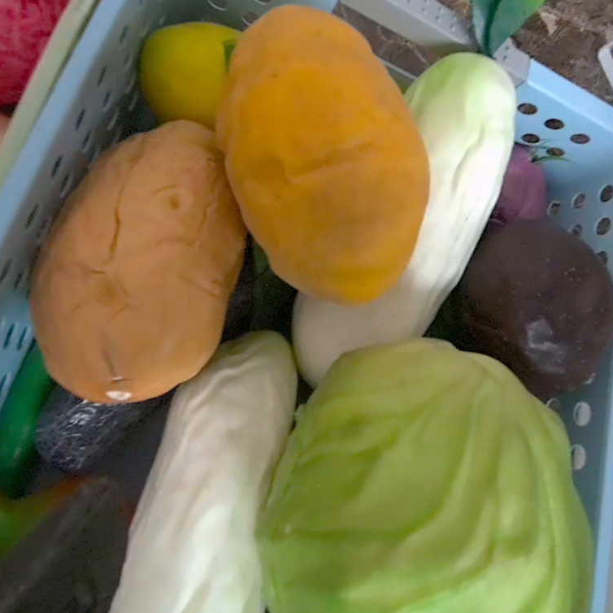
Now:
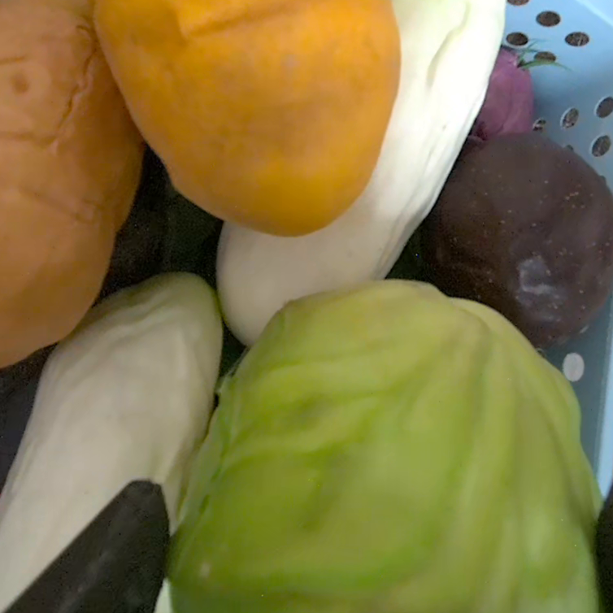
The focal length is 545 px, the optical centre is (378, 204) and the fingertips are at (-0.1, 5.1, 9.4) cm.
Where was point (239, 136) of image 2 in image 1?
[321, 240]
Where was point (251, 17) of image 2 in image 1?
[330, 164]
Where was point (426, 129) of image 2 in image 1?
[452, 220]
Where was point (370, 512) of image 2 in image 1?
[394, 491]
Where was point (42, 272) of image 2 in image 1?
[188, 330]
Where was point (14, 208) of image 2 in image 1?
[174, 287]
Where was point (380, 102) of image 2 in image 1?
[415, 211]
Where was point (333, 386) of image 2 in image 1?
[372, 410]
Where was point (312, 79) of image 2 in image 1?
[369, 202]
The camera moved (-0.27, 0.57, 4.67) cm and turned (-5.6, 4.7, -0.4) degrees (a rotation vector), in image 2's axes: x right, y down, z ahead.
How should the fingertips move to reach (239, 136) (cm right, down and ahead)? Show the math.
In image 1: (321, 240)
Lens distortion: small, but non-square pixels can throw off triangulation
Estimated depth: about 9.3 cm
Right of the camera = (x - centre x) * depth / focal length = (239 - 378) * 9.3 / 545 = -2.4 cm
Down from the camera = (y - centre y) * depth / focal length = (136 - 204) * 9.3 / 545 = -1.2 cm
From the fingertips = (right, down, depth) - fingertips = (-2.4, -1.2, 9.3) - (-0.1, 5.1, 9.4) = (-2.3, -6.3, -0.1) cm
Is that point where the fingertips would close? no
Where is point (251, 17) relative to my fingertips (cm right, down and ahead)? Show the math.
In image 1: (330, 164)
Lens distortion: small, but non-square pixels can throw off triangulation
Estimated depth: about 8.9 cm
Right of the camera: about -2.1 cm
Down from the camera: about -2.8 cm
From the fingertips = (right, down, depth) - fingertips = (-2.1, -2.8, 8.9) - (-0.1, 5.1, 9.4) = (-2.0, -7.9, -0.5) cm
Is that point where the fingertips would close? no
